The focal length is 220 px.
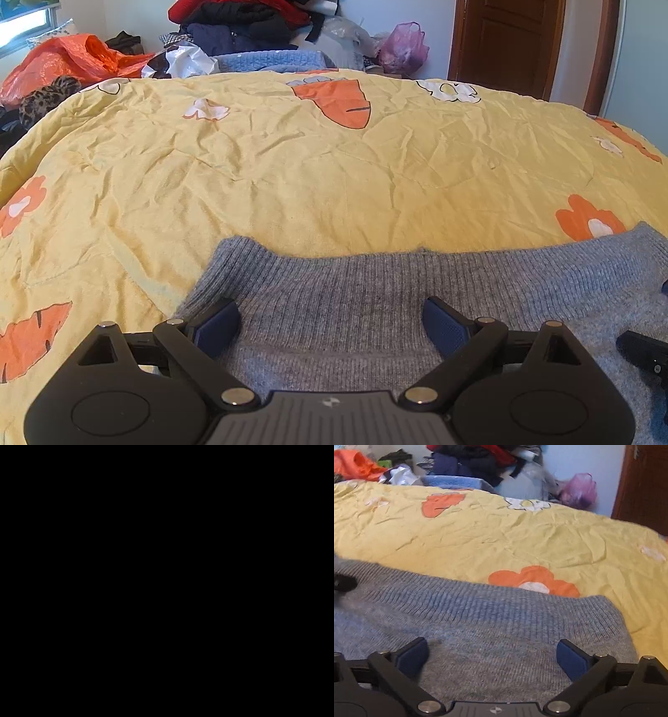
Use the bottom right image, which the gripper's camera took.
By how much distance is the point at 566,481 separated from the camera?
173.6 centimetres

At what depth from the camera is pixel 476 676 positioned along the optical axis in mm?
129

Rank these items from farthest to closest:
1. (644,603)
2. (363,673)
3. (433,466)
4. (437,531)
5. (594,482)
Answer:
(594,482)
(433,466)
(437,531)
(644,603)
(363,673)

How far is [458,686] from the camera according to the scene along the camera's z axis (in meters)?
0.120

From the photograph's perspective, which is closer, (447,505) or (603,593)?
(603,593)

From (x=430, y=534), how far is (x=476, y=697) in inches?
10.47

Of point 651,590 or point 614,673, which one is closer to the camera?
point 614,673

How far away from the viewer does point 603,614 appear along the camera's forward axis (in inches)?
6.98

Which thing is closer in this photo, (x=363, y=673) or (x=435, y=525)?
(x=363, y=673)

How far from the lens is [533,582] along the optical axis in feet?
0.770

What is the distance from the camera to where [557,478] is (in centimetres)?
189.3

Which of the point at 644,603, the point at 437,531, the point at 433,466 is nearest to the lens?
the point at 644,603

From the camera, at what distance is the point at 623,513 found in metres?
1.818

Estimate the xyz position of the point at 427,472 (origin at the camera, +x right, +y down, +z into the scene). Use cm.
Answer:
(-53.4, -80.6, 141.7)

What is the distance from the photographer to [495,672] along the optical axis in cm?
13.3

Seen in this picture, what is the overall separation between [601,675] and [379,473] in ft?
3.288

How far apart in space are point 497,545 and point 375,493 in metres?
0.443

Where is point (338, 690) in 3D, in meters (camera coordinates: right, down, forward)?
(-0.050, 0.034, 0.048)

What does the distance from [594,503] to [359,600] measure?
7.118 ft

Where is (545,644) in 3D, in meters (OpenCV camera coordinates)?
(0.032, 0.046, 0.152)

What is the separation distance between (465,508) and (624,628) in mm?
361

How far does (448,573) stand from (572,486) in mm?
1754

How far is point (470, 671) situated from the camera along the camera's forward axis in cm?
13.2
